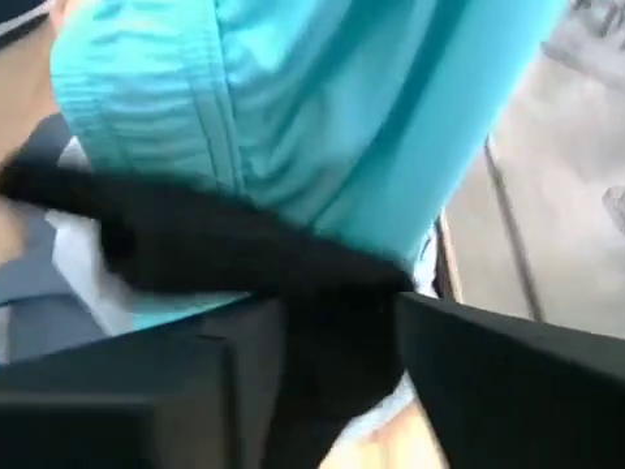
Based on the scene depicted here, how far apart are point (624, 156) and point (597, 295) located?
5.093 ft

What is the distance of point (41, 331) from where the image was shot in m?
0.30

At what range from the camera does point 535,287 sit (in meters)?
2.07

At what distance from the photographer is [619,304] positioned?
232.7cm

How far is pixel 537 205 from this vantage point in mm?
2397

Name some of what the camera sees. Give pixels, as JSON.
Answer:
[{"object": "turquoise cloth", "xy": [313, 106]}, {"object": "gathered band", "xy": [313, 306]}]

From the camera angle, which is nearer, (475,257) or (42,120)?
(42,120)

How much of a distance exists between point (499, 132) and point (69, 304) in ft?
8.85

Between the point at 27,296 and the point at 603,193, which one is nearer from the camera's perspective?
the point at 27,296

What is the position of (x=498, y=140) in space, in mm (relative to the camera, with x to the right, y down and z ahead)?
(1097, -559, 2527)

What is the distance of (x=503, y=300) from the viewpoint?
1.92 metres

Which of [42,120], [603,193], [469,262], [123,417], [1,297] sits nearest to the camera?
[123,417]

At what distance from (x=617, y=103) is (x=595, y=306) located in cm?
236.4

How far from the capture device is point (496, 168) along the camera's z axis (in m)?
2.38

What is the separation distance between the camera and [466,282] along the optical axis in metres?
1.86

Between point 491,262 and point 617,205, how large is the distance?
4.864 ft

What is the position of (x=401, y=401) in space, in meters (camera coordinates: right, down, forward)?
(0.078, 0.147, 0.370)

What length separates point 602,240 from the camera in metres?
2.55
